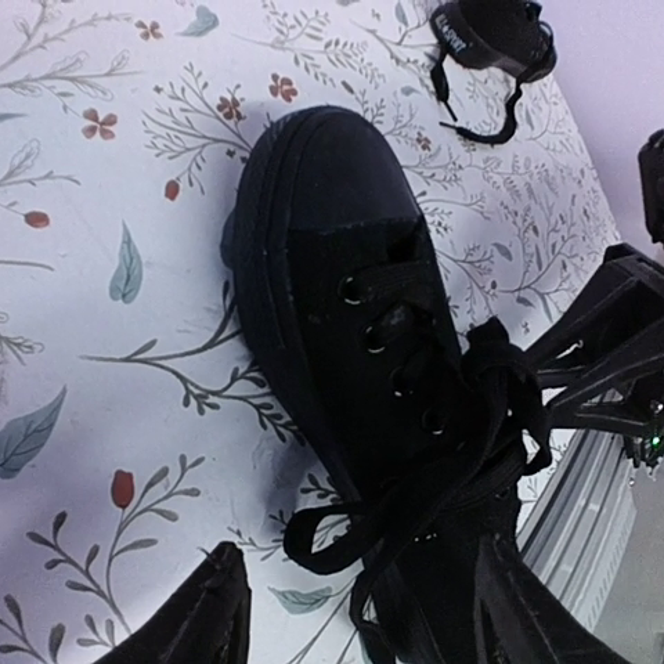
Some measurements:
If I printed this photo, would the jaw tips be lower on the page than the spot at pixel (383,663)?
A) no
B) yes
A
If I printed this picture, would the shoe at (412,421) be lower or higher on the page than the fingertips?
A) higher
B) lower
A
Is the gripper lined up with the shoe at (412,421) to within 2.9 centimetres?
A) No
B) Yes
B
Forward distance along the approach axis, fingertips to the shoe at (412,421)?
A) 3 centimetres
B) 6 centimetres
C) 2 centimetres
B
